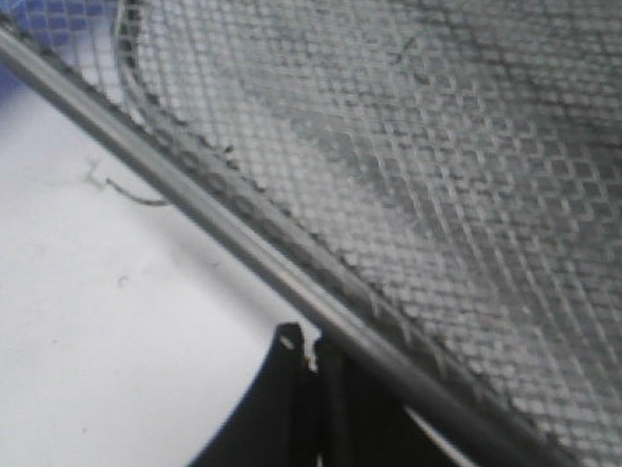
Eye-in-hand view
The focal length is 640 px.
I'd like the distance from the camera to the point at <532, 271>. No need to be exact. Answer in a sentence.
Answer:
I'd say 7 inches.
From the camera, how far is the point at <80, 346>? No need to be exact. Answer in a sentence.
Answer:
The depth is 8 inches.
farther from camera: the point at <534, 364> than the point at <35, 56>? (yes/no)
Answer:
yes
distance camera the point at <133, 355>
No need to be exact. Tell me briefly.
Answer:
Roughly 7 inches.
